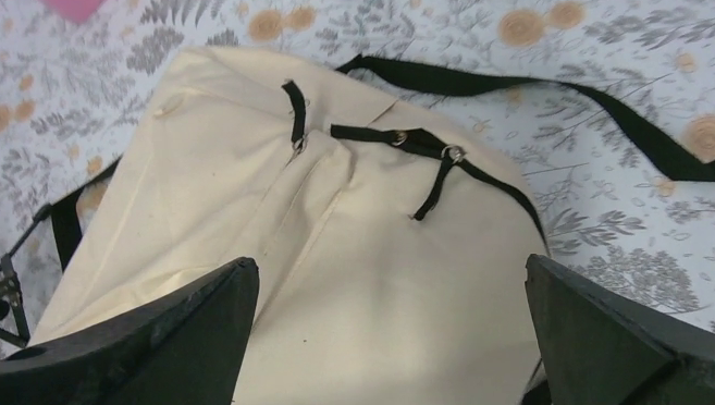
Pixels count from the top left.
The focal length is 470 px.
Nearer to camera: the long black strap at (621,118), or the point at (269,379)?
point at (269,379)
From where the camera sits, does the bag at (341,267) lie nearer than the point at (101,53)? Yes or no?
yes
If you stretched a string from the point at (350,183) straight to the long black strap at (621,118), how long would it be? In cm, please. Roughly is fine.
23
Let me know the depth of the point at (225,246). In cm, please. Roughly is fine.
31
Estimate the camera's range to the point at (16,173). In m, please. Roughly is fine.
0.56
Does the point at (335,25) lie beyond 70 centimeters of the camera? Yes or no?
no
